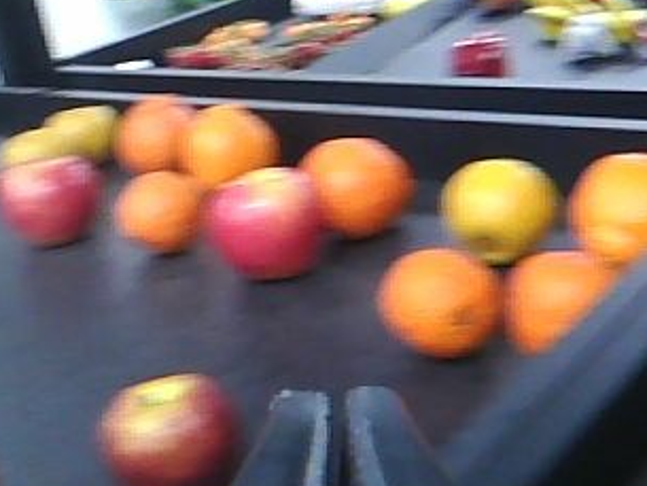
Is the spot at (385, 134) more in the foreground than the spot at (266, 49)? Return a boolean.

true

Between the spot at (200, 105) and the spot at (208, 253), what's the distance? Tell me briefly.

approx 30.6 cm

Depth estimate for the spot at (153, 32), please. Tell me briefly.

Its depth is about 175.8 cm.

